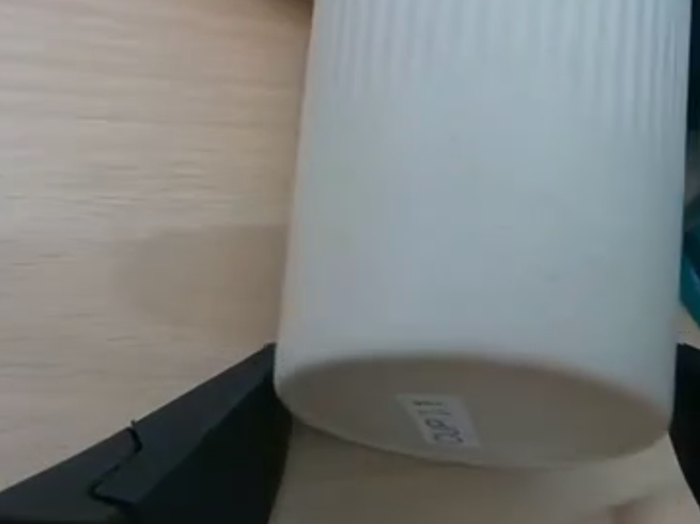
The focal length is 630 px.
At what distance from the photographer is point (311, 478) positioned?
0.137 m

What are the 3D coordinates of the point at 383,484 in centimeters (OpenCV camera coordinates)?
(0.8, 5.0, 14.2)

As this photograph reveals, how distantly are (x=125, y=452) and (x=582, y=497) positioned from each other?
12.6cm

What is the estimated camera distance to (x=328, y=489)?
13.8 cm

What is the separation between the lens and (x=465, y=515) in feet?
0.475

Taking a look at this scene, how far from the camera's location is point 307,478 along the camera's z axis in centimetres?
13.6

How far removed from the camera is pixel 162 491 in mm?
66

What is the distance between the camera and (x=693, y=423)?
0.090 m

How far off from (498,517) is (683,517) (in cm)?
5.9

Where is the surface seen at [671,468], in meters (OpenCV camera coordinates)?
(0.092, 0.059, 0.169)

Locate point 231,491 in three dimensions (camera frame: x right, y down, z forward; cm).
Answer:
(-1.5, 2.9, 8.3)

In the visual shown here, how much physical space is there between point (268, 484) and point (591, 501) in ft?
0.335

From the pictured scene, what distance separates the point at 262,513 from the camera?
92 millimetres

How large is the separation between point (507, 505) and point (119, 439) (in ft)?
0.349

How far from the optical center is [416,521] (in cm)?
14.1

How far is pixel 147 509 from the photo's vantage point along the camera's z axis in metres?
0.063
